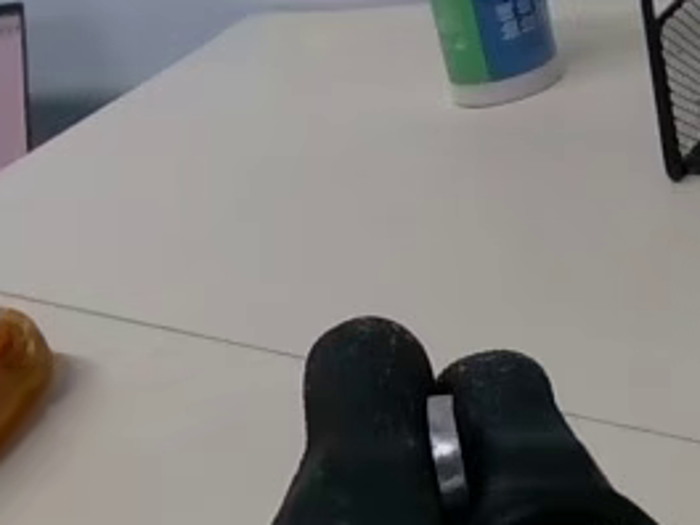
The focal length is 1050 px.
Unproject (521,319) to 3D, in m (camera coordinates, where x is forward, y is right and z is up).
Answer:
(0.380, 0.062, -0.021)

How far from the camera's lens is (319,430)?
8.6 cm

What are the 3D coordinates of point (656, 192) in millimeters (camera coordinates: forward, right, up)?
(429, 124, 28)

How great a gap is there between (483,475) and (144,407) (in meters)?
0.342

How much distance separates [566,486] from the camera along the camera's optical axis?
2.85 inches

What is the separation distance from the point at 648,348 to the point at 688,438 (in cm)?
4.8

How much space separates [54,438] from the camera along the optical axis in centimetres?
40.4

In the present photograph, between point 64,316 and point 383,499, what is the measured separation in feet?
1.473

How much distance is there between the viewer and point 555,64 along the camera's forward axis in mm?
554

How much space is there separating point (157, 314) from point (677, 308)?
0.228m

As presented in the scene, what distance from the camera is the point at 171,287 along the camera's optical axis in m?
0.489

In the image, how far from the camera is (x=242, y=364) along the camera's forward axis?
0.410 metres

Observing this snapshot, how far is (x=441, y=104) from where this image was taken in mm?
583

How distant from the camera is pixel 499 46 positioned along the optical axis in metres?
0.540

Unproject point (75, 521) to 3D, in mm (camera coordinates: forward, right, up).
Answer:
(351, -94, -89)

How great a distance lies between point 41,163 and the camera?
2.375 ft
